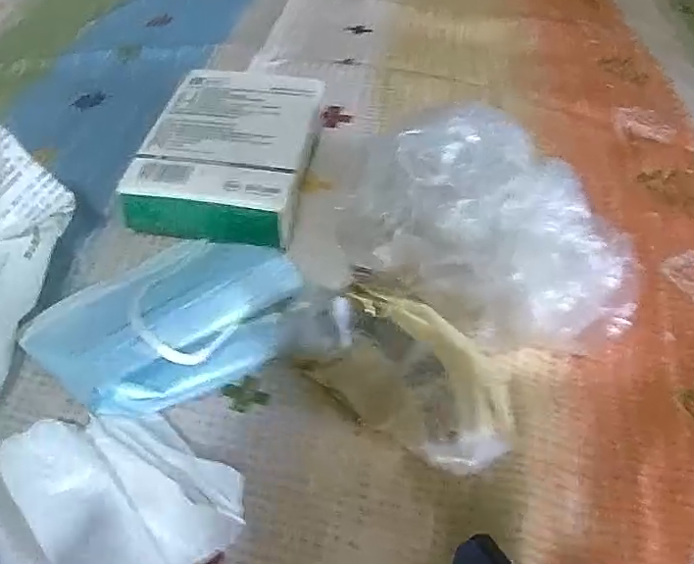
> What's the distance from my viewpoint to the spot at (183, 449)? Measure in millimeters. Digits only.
166
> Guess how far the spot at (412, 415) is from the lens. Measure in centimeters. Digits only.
18.6
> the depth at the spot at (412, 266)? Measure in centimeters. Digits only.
20.6
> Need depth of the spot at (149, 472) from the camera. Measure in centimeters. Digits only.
14.8
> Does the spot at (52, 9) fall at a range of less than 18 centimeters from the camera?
nope
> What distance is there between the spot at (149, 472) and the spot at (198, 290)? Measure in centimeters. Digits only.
7.1
